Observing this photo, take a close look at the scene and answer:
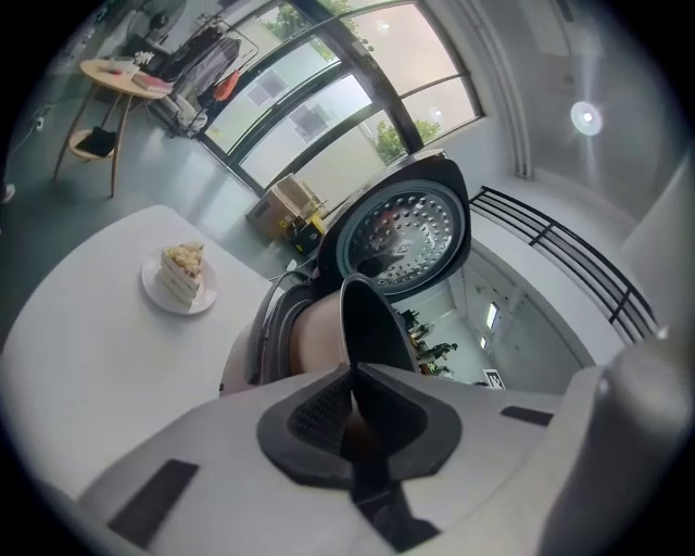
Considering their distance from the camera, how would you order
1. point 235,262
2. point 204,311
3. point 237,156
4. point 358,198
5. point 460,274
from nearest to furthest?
point 358,198 → point 204,311 → point 235,262 → point 237,156 → point 460,274

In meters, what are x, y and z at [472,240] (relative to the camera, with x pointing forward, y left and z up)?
(2.179, -1.910, 0.644)

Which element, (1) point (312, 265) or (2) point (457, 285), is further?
(2) point (457, 285)

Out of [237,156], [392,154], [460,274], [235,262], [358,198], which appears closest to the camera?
[358,198]

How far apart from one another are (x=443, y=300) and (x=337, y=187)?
459.0 centimetres

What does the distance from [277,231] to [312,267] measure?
793 millimetres

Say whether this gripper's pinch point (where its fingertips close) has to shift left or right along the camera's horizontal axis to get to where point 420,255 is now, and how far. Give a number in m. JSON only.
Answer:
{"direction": "right", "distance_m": 0.124}

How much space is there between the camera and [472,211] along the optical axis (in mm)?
2322

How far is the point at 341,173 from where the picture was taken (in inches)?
93.95

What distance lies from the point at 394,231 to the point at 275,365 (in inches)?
9.29

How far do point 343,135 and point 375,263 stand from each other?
2801 mm

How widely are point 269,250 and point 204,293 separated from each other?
181.2 centimetres

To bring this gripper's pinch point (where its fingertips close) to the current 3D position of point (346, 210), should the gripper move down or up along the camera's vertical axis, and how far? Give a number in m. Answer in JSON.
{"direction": "up", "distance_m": 0.142}

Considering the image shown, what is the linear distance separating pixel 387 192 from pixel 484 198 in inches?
148.06

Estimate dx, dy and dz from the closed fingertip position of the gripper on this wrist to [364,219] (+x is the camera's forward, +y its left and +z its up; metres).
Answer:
(0.104, -0.011, 0.137)

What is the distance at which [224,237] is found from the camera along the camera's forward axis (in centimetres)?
134.5

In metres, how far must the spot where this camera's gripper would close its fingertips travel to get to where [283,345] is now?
0.088

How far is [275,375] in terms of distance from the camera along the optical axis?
12.5cm

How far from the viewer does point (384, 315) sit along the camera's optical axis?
279mm

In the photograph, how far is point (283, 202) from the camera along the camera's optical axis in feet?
5.852

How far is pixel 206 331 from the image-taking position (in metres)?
0.227

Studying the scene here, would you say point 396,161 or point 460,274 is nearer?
point 396,161

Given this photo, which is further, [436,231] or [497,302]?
[497,302]

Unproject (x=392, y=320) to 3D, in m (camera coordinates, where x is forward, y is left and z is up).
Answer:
(0.280, -0.074, -0.069)

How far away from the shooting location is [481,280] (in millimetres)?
3066

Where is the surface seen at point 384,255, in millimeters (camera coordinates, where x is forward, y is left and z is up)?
(281, -60, 45)

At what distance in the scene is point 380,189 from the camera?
0.179 metres
